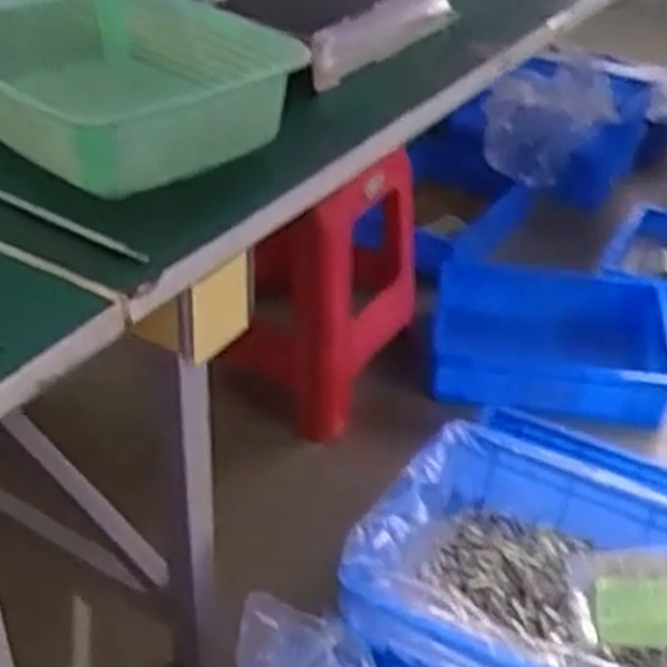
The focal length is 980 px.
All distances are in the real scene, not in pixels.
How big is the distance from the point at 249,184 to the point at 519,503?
611 mm

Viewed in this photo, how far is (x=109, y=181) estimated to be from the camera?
63.9cm

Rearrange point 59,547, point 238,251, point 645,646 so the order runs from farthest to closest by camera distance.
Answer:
point 59,547 → point 645,646 → point 238,251

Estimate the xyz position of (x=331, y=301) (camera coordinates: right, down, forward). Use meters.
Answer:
(-0.004, -0.046, 1.412)

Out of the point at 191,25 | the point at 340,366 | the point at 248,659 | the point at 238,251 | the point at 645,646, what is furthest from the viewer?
the point at 340,366

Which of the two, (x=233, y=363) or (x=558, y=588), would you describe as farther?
(x=233, y=363)

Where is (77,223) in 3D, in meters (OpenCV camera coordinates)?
(-0.166, -0.071, 0.628)

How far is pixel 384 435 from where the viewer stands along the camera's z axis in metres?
1.572

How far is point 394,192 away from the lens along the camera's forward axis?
4.770 ft

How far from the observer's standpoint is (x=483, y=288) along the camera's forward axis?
6.008 feet

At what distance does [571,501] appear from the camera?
110.7cm

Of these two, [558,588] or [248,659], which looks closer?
[248,659]

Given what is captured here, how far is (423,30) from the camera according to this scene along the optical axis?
957mm

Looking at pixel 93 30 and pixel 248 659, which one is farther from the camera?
pixel 248 659

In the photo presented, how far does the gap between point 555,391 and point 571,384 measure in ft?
0.090

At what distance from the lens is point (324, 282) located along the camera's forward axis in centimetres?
140.2

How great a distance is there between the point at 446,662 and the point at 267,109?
550 mm

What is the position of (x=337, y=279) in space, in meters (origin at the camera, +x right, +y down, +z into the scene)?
(0.005, -0.077, 1.389)

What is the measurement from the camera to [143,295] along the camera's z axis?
23.56 inches

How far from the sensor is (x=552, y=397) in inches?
60.85

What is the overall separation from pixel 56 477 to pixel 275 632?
0.365m

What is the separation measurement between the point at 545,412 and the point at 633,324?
33.7cm

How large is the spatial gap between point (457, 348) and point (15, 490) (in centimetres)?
73.2
